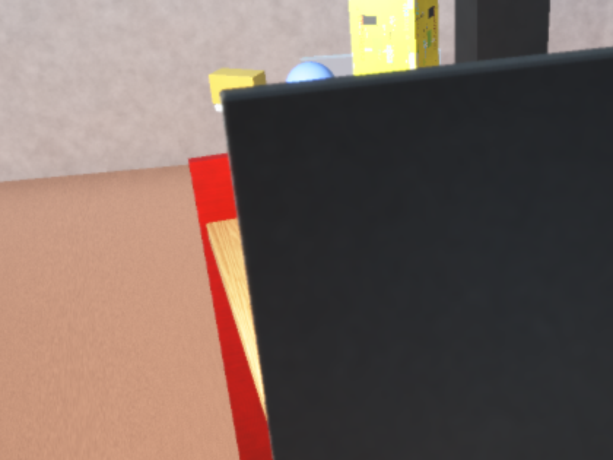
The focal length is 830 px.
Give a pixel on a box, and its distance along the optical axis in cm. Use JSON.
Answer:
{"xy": [393, 3], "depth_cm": 86.8}

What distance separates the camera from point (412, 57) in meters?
0.882

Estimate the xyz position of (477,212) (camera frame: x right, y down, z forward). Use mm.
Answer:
(47, -5, 226)

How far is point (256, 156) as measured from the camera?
0.209 metres

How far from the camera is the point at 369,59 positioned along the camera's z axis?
35.68 inches

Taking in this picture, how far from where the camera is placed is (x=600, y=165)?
226 millimetres

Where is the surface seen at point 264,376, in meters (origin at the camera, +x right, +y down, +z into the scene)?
(-0.011, 0.041, 0.236)

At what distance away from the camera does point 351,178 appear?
0.706 ft

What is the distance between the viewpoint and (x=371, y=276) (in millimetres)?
228

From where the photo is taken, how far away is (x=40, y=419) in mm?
2440

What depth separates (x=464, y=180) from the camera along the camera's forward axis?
0.725 feet
